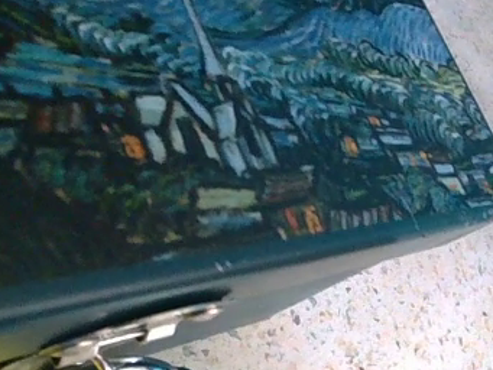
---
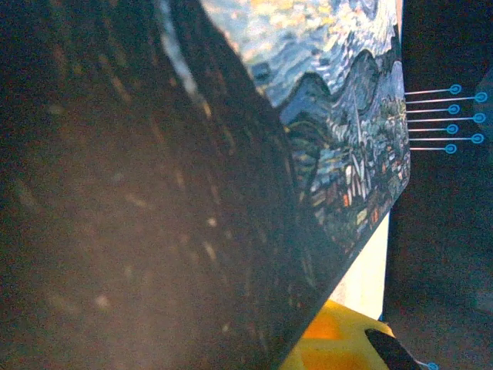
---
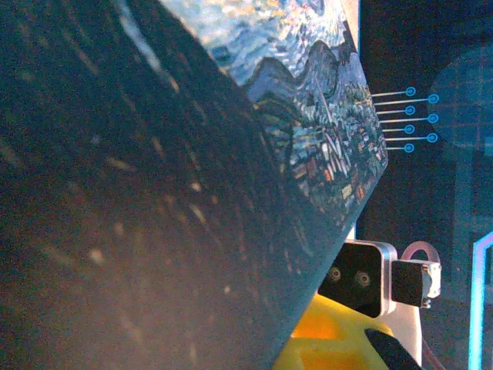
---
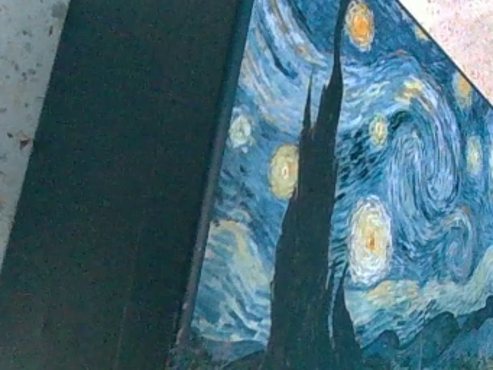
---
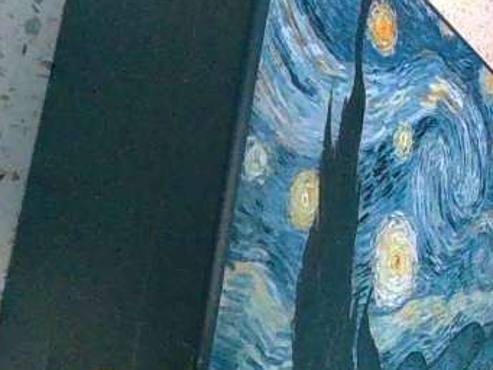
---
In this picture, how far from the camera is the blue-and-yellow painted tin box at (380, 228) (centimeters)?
That's 12.9 centimetres.

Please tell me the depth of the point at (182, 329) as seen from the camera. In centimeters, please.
Approximately 9.3 centimetres.

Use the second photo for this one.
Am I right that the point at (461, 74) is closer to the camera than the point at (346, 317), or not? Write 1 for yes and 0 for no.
0

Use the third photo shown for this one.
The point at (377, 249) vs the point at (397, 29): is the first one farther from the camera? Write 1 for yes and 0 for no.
0

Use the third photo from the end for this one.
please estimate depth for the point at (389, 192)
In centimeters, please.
Roughly 61.0 centimetres.

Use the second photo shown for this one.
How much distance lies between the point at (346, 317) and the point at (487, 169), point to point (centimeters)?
I'd say 61.9 centimetres.

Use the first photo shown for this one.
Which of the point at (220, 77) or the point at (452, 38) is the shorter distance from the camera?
That would be the point at (220, 77).

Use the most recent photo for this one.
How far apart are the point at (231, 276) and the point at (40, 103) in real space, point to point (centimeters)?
8.2 centimetres or so.

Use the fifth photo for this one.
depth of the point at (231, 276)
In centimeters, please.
About 9.4 centimetres.

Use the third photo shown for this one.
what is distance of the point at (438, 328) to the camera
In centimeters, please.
Roughly 57.4 centimetres.

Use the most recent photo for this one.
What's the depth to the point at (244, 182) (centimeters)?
Approximately 9.6 centimetres.

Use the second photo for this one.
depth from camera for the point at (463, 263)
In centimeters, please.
The camera is 55.2 centimetres from the point at (463, 263).

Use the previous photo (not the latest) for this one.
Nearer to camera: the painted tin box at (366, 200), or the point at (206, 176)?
The point at (206, 176) is nearer.

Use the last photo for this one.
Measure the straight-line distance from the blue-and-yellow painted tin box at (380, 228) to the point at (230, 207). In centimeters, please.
approx 4.9 centimetres

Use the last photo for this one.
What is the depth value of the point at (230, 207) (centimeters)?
Approximately 9.4 centimetres.

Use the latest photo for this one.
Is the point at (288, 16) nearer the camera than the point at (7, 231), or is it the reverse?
Pretty sure it's the point at (288, 16).

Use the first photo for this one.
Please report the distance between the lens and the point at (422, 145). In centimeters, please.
I'd estimate 9.4 centimetres.

